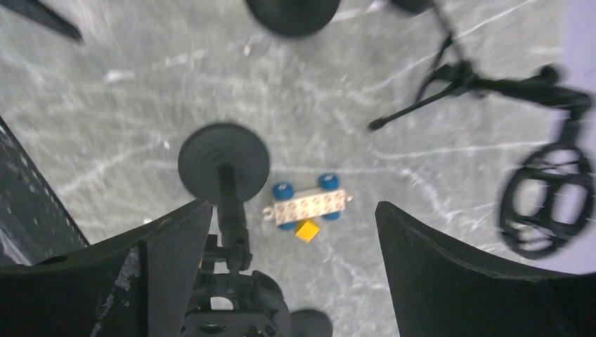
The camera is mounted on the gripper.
What distance along the pointing axis separates the jaws from the yellow block?
=> 12.4 cm
what's the side-to-side gap from the fingers to the yellow block
=> right 1.1 cm
Robot, how far are your fingertips from the toy car?
=> 25.4 cm
